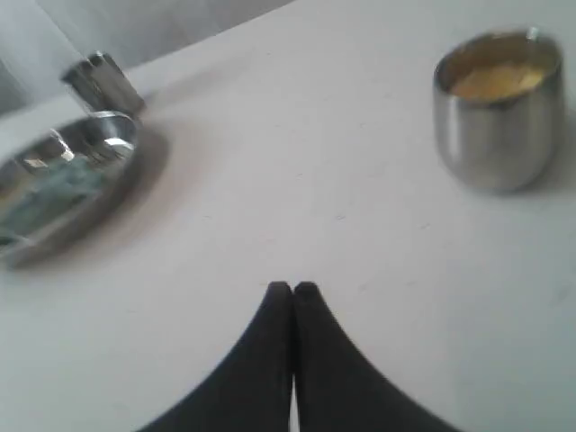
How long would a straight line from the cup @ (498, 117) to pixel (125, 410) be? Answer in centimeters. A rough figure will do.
Roughly 29 centimeters

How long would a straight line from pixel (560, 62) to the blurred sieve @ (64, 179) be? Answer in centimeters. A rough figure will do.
Roughly 46 centimeters

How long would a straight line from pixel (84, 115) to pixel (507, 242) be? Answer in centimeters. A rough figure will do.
Roughly 62 centimeters

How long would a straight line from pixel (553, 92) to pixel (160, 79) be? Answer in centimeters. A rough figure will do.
Roughly 58 centimeters

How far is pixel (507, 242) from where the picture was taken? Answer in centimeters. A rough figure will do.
Roughly 27 centimeters

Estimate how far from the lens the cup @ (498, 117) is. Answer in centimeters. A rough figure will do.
Roughly 24 centimeters

